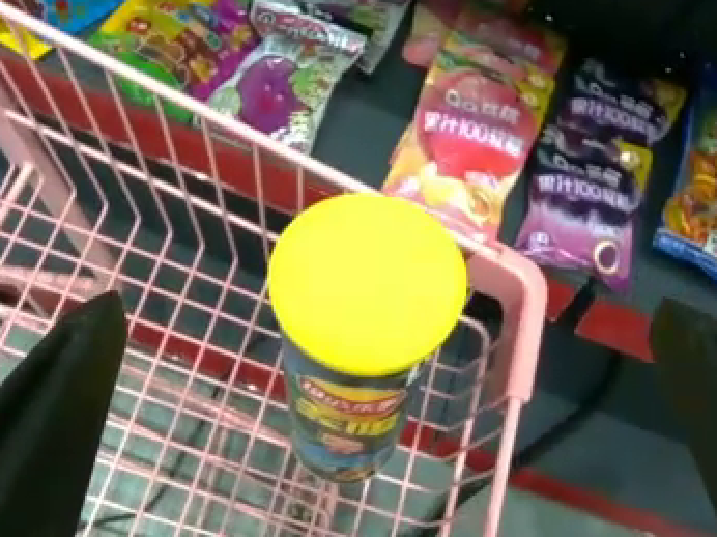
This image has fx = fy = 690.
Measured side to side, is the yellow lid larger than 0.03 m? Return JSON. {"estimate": true}
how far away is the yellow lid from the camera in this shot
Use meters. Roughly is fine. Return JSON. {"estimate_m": 0.24}
